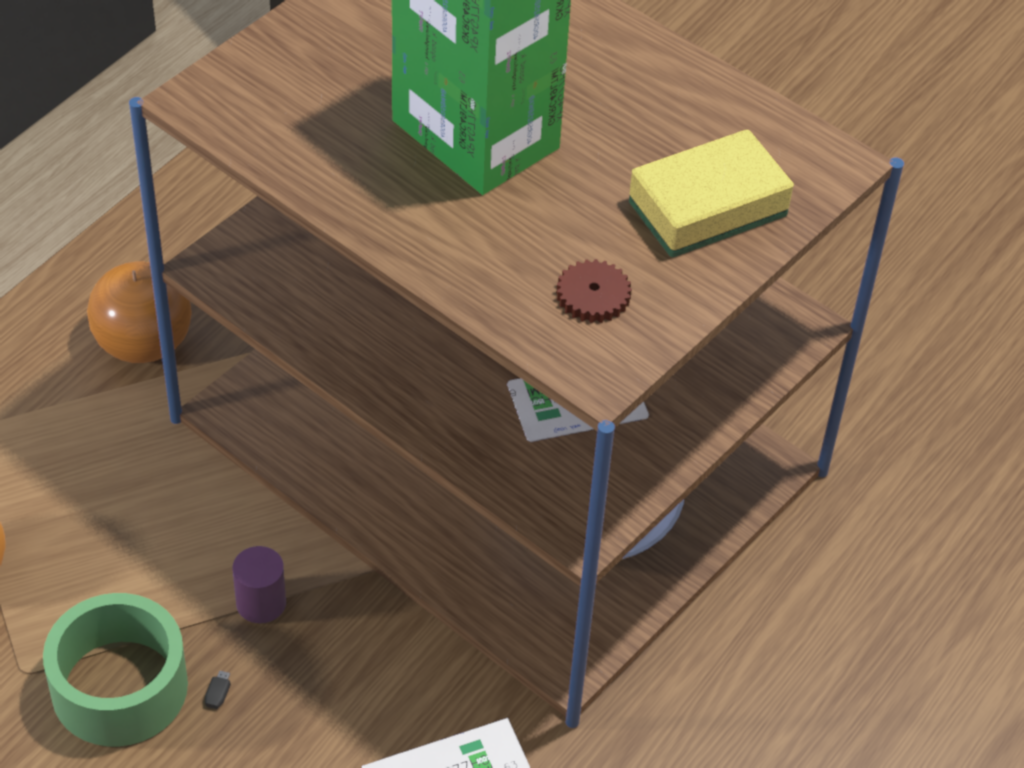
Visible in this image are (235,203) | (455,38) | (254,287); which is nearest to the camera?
(455,38)

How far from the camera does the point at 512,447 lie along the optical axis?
1478 mm

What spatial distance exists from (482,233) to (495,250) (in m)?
0.016

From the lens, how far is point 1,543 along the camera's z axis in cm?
157.1

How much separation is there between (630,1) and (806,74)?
18.1cm

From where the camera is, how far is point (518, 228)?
4.540ft

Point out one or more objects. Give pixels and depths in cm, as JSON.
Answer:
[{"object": "cylinder", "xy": [259, 584], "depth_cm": 155.2}]

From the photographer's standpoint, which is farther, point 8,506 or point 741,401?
point 8,506

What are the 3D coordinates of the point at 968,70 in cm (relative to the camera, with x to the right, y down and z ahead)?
(41.2, -28.3, 199.2)

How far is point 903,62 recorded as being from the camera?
199.5 cm

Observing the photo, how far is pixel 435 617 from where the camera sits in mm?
1596

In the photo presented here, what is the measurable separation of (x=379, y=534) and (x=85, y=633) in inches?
8.90

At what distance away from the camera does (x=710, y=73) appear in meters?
1.482

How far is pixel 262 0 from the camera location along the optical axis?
3.242 meters

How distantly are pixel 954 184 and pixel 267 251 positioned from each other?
644 mm

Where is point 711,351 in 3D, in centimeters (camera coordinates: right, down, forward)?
(13.9, -2.3, 153.8)

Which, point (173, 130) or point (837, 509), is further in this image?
point (837, 509)

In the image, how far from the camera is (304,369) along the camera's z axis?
151.4 cm
